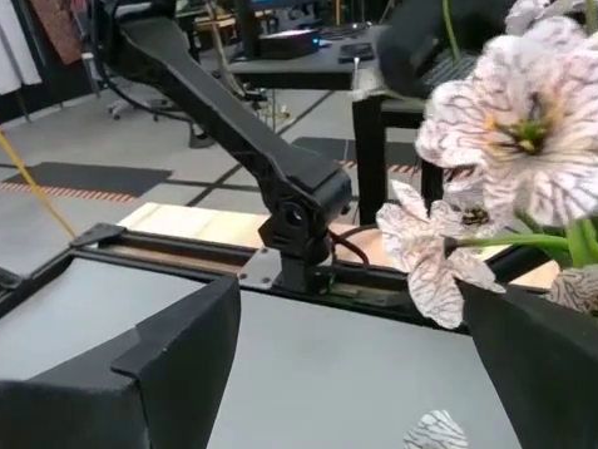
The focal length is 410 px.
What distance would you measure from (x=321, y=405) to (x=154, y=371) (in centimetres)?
31.9

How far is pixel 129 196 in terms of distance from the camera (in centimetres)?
300.1

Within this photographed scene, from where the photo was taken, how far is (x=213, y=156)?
3420 mm

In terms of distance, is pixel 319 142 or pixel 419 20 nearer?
pixel 419 20

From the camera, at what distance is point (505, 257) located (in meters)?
0.342

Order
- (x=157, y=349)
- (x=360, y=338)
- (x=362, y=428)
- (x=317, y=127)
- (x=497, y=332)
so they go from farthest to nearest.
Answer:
(x=317, y=127) → (x=360, y=338) → (x=362, y=428) → (x=497, y=332) → (x=157, y=349)

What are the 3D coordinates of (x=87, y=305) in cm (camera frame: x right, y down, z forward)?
(-26.6, 10.2, 51.8)

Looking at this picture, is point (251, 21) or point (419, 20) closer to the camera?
point (419, 20)

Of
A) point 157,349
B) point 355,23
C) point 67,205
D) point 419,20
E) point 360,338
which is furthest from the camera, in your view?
point 67,205

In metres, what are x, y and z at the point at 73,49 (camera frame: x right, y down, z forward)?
(-2.645, -2.053, 4.858)

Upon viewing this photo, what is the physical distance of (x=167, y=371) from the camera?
6.8cm

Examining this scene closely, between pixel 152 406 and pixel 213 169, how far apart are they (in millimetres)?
3209

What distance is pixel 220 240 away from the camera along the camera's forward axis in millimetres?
621

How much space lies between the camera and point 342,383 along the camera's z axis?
14.43 inches

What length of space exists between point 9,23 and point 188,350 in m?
5.656

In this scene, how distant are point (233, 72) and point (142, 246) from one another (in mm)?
654

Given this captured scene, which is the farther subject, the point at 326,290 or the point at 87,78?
the point at 87,78

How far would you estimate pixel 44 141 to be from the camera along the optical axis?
4.535m

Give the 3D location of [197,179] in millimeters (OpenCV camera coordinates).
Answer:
(-750, -330, 3052)

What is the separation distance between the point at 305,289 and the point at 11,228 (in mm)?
3033

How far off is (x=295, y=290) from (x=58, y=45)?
547.8 centimetres

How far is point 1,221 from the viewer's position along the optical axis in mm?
2908

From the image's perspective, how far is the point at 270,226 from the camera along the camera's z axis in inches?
17.03
